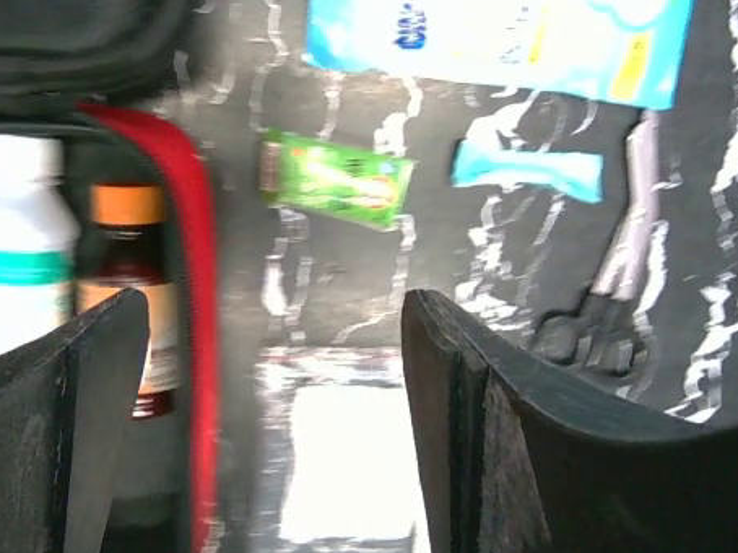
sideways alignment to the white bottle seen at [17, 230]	Left: 4.2 in.
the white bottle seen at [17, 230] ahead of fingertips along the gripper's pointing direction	3.2 in.
